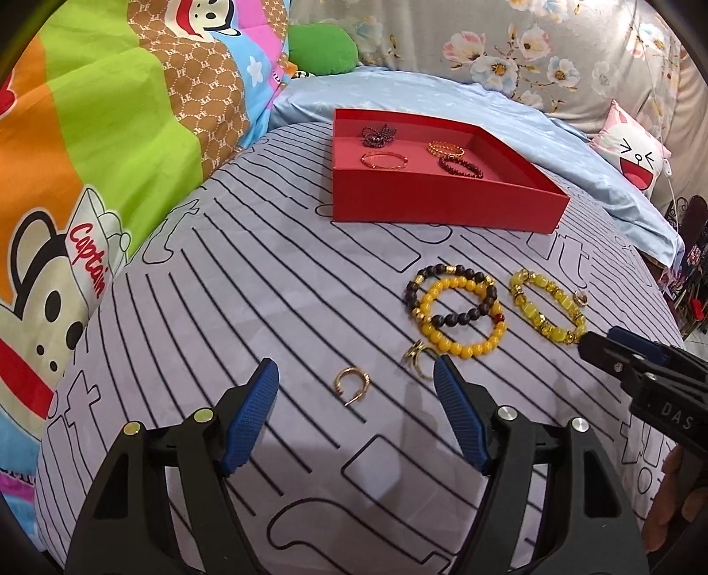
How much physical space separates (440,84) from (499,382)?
1102mm

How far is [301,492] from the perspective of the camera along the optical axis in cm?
9.8

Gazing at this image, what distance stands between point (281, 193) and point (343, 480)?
0.244m

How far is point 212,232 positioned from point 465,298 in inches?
8.21

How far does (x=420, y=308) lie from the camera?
0.554 feet

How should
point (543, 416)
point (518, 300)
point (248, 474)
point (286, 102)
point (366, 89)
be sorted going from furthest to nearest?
point (366, 89) → point (286, 102) → point (518, 300) → point (543, 416) → point (248, 474)

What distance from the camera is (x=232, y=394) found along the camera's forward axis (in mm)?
84

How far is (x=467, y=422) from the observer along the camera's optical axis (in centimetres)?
7.6

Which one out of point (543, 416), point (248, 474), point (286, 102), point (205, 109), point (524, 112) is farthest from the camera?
point (524, 112)

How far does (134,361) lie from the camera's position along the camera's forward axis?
128 mm

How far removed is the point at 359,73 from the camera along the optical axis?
0.801 metres

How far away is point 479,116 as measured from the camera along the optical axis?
0.489 meters

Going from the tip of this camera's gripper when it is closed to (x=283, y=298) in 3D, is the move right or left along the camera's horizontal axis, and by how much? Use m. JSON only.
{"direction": "left", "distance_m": 0.045}

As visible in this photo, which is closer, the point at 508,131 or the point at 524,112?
the point at 508,131

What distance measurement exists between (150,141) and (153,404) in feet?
0.894

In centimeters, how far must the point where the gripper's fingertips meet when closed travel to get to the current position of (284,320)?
5.4

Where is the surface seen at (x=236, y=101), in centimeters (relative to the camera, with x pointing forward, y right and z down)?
(30.2, -17.0, -27.0)

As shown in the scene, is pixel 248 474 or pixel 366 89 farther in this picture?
pixel 366 89

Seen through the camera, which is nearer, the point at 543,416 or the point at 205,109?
the point at 543,416

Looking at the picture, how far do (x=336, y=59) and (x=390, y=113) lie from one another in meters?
0.737

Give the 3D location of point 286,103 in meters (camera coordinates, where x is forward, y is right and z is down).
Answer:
(0.424, -0.128, -0.353)

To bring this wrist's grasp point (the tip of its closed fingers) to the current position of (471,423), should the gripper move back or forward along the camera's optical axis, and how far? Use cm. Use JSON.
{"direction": "back", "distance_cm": 5.8}

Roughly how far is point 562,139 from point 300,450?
108.0 cm

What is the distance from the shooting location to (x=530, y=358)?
0.150m

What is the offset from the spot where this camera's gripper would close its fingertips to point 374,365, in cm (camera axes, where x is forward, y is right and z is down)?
(1.5, 1.2, 0.8)

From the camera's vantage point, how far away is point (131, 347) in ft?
0.437

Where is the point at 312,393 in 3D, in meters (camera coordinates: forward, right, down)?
(0.133, -0.021, 0.055)
